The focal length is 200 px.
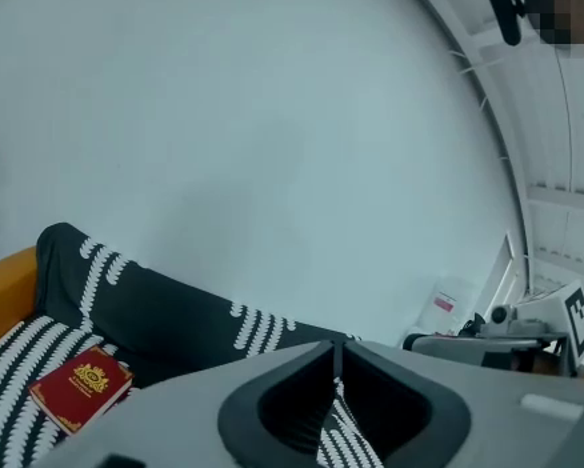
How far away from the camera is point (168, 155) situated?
0.67 metres

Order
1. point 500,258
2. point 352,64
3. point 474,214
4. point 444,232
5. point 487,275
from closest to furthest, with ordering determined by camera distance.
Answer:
point 352,64
point 444,232
point 474,214
point 487,275
point 500,258

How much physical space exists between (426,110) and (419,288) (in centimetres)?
124.3

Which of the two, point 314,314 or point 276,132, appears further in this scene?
point 314,314

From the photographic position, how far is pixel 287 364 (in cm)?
8.0

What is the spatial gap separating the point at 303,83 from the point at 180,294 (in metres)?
0.97

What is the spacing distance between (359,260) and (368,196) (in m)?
0.34

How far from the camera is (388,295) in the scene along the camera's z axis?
44.66 inches

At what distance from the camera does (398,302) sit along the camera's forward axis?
1.18 metres

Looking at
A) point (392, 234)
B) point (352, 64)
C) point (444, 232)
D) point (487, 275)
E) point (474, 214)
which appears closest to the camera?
point (352, 64)

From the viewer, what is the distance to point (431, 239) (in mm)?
1186

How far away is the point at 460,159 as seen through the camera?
3.781 ft

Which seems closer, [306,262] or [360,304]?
[306,262]

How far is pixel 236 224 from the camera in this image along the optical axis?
2.597 feet

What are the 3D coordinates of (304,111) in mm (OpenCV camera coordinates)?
(36, -517, 786)

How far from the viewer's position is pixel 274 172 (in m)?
0.80

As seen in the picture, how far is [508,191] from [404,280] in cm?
211.3

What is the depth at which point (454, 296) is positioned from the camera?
1131 mm

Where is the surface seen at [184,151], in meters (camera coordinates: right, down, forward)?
(-0.391, -0.293, 0.688)

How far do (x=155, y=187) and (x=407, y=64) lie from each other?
1429 millimetres

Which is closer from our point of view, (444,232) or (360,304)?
(360,304)

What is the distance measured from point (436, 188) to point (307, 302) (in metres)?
1.11

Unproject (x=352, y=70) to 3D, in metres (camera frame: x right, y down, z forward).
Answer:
(0.253, -0.806, 0.802)
